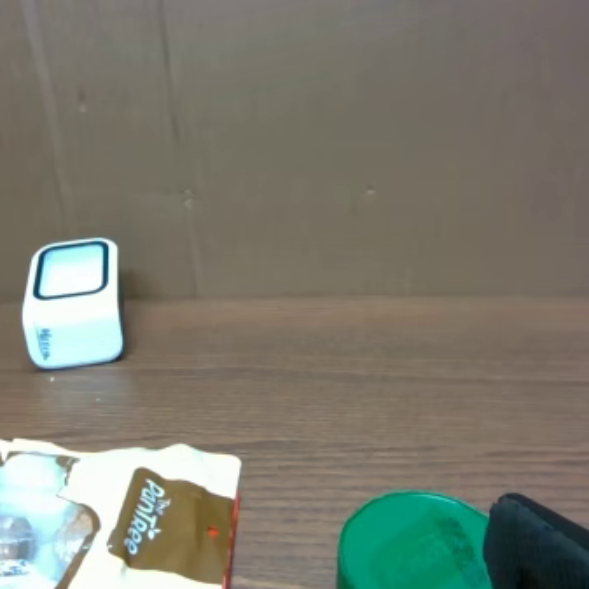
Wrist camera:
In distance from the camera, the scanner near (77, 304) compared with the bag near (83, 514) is farther.
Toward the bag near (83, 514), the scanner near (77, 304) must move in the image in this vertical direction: down.
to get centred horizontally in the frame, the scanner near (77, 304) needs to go right.
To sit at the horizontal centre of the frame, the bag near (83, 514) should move right.
